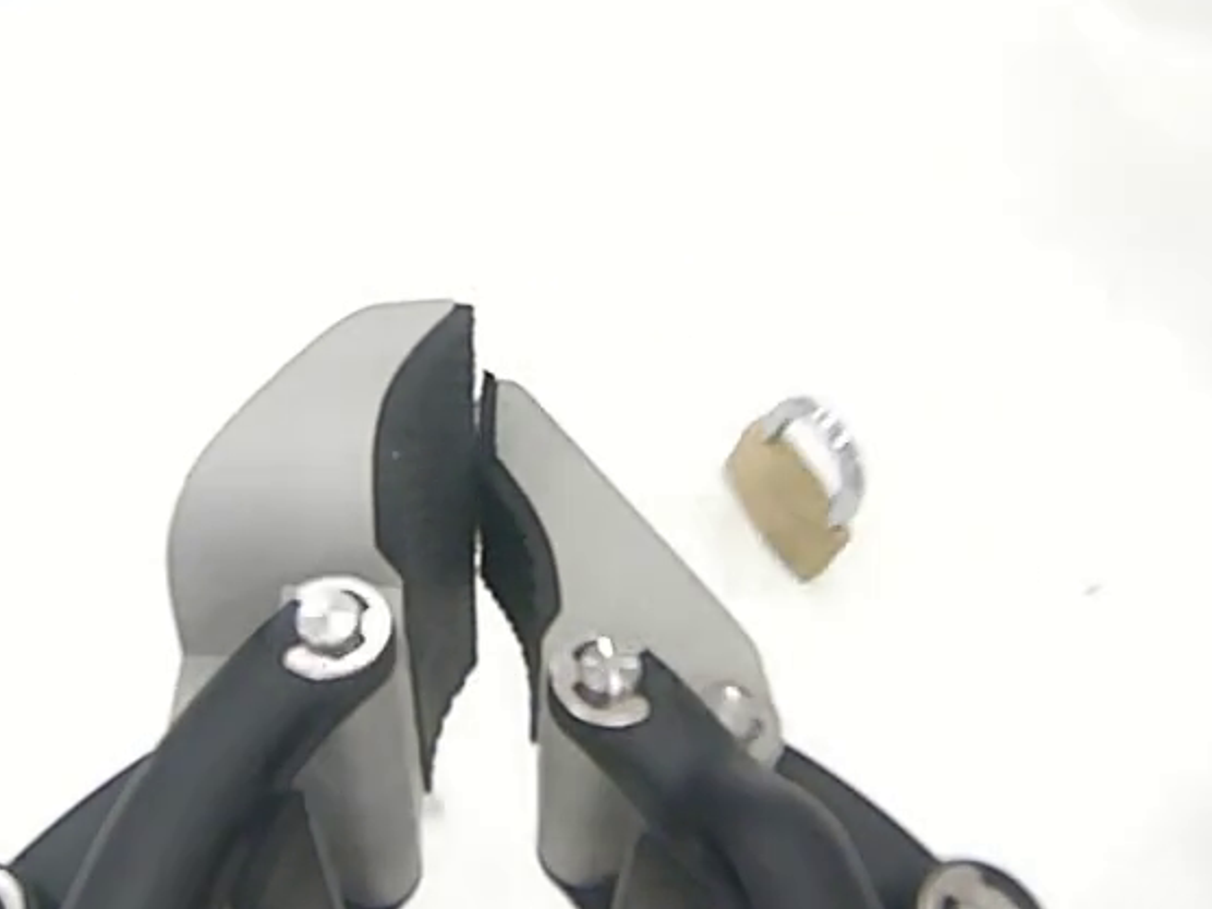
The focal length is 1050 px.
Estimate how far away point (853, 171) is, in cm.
40.5
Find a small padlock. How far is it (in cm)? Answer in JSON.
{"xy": [796, 495], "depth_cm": 30.2}
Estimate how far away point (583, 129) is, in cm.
40.6
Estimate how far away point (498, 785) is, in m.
0.284
